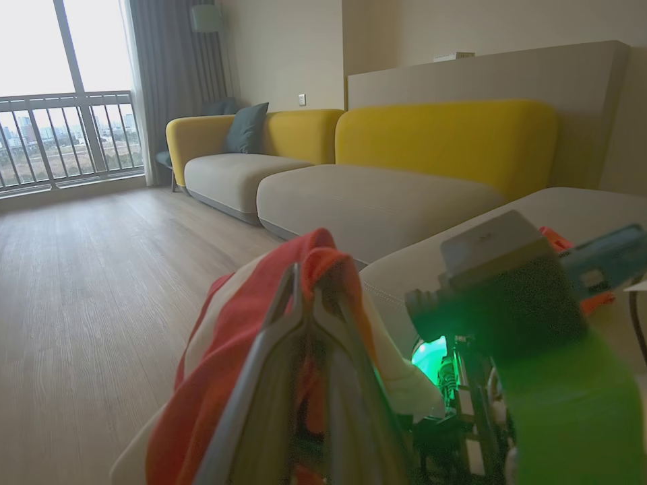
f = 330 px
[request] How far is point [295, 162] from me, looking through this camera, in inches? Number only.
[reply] 80.2
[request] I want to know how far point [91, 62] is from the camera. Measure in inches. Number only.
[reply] 119.1
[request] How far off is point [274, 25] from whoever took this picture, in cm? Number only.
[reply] 276.1
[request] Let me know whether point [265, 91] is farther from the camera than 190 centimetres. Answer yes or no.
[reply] yes
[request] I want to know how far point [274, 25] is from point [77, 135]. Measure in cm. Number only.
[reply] 218.2
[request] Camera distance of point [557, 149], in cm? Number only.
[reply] 140.4
